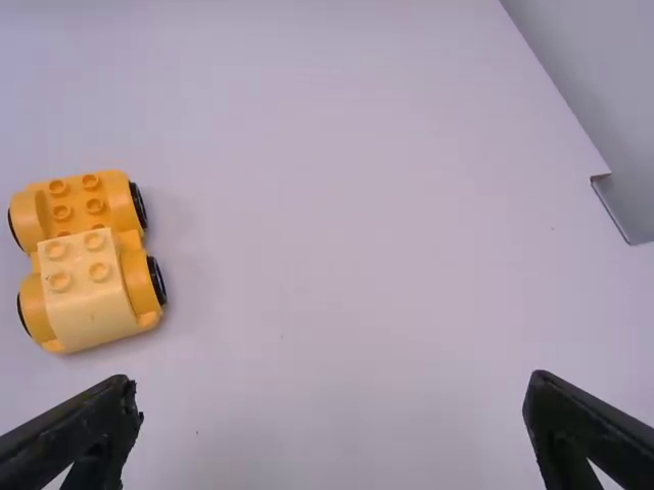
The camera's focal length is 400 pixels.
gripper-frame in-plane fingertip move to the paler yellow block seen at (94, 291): 4.1in left; 0.8in down
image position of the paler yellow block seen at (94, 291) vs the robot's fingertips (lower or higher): higher
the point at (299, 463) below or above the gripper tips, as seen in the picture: below
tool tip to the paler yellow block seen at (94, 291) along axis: 3.2in
